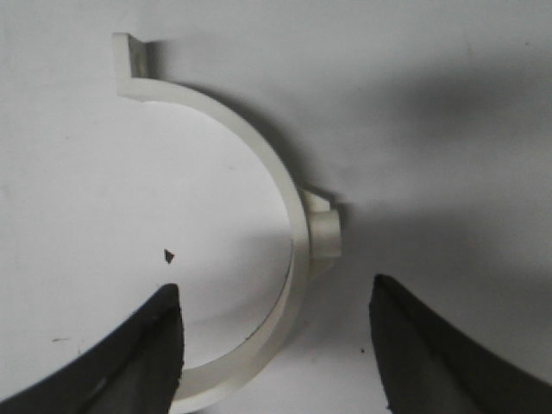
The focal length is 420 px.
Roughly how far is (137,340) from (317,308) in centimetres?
10.2

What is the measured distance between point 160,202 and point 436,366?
0.124m

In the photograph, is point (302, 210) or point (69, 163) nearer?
point (302, 210)

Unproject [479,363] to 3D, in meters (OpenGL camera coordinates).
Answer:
(0.035, -0.028, -0.073)

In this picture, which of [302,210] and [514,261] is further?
[514,261]

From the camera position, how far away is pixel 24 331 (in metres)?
0.177

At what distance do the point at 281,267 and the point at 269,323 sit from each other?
0.073ft

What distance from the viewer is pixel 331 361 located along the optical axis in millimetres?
176

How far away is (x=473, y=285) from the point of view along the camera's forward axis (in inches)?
6.77

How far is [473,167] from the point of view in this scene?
0.167 meters

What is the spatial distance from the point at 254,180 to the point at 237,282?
0.042 m

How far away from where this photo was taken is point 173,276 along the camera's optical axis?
17.4 centimetres

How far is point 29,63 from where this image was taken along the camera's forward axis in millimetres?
166

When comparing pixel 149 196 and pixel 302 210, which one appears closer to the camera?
pixel 302 210

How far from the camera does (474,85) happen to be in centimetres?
16.4

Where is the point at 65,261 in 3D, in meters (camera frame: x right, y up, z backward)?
(-0.084, -0.026, -0.174)

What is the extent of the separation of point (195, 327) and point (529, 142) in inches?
5.95

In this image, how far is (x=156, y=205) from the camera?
0.171 meters

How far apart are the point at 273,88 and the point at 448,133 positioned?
2.76 inches

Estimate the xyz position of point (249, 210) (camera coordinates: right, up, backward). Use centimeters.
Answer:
(-0.9, -0.5, -17.0)

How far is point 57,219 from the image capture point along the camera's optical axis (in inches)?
6.78
